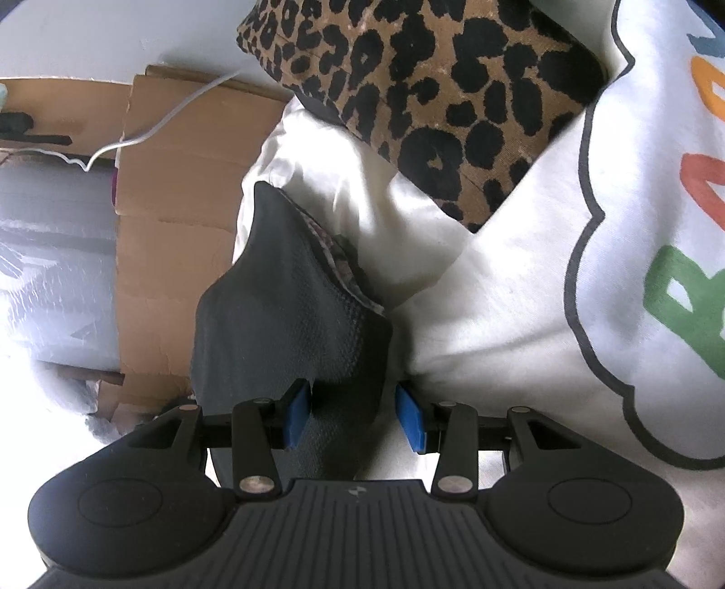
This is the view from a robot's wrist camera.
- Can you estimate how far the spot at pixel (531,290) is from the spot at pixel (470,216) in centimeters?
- About 4.0 cm
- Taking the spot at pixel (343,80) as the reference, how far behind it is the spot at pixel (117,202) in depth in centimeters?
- About 25.1 cm
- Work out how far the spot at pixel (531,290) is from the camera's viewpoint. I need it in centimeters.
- About 10.2 cm
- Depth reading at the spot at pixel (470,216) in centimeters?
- About 12.3 cm
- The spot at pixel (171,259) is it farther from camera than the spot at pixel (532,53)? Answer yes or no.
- Yes
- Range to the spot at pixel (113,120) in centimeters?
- About 51.4 cm
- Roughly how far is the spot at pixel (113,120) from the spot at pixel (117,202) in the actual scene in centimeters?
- About 34.9 cm
